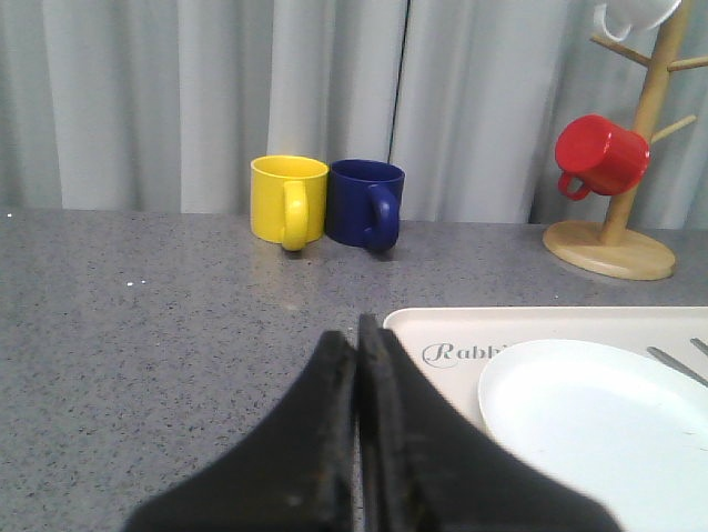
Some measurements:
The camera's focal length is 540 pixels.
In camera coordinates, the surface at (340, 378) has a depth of 9.3 centimeters.
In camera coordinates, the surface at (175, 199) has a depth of 67.8 centimeters.
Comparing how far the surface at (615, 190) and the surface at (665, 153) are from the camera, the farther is the surface at (665, 153).
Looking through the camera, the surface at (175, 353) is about 41.7 centimeters away.
